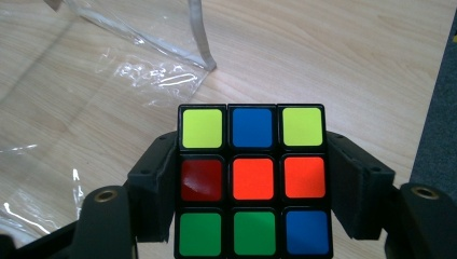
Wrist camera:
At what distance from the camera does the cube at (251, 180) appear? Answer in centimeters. Somewhere near 8.4 centimeters.
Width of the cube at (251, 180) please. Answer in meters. My estimate is 0.014 meters.
